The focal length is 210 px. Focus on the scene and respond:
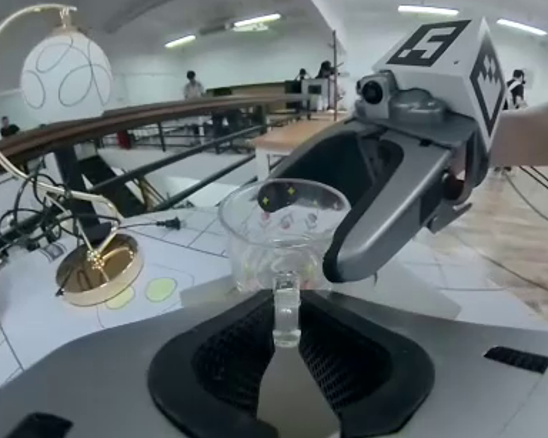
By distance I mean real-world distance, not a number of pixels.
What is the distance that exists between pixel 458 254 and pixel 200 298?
0.393m

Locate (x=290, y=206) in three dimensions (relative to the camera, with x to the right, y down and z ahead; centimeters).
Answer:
(1.2, -0.9, 15.4)

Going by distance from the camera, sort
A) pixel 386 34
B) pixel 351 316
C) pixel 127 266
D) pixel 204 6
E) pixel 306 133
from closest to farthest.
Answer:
pixel 351 316 < pixel 127 266 < pixel 306 133 < pixel 204 6 < pixel 386 34

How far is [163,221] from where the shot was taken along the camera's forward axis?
0.397 meters

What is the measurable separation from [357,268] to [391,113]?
0.108 metres

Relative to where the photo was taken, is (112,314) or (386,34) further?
(386,34)

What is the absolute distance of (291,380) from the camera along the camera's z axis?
150 mm

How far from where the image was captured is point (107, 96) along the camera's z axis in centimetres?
22.6

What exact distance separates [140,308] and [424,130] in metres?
0.348

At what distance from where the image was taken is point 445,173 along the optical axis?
99 millimetres

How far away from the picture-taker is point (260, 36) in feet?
13.128

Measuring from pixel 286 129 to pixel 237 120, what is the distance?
88.27 inches

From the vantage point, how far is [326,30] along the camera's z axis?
2.676 meters

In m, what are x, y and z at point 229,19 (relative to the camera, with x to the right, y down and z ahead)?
(-1.118, -4.618, 3.726)

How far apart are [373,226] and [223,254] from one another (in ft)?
0.951

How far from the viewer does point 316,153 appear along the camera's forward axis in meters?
0.167

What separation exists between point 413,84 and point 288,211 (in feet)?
0.405

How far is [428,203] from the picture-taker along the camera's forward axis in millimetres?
97

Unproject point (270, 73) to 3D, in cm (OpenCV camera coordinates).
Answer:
(-10.8, -345.8, 443.2)

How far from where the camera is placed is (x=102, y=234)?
31.8cm

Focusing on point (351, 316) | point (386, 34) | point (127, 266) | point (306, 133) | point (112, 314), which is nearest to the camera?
point (351, 316)

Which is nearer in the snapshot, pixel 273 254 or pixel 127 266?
pixel 273 254

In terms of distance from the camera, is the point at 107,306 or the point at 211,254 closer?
the point at 107,306
